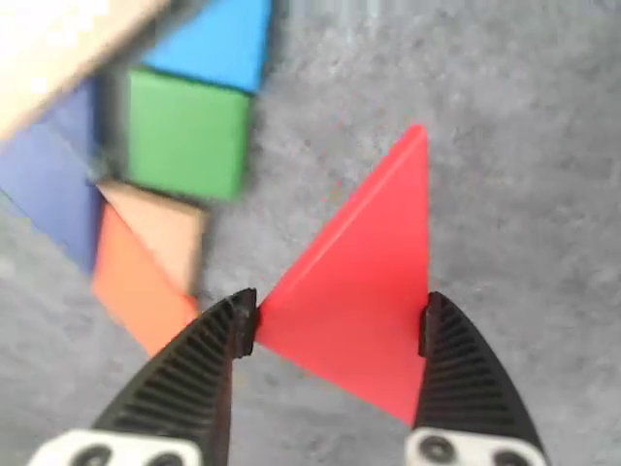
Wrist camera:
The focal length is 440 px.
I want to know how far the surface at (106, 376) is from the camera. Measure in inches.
The surface at (106, 376) sits about 7.6 in away.

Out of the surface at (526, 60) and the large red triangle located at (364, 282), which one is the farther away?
The surface at (526, 60), by depth.

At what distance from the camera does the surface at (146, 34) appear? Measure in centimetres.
13.8 cm.

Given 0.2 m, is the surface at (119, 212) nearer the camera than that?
yes

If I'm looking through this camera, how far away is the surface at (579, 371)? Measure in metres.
Somewhere near 0.203 m.

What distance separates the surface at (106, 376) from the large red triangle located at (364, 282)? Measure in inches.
Estimated: 5.3 in.

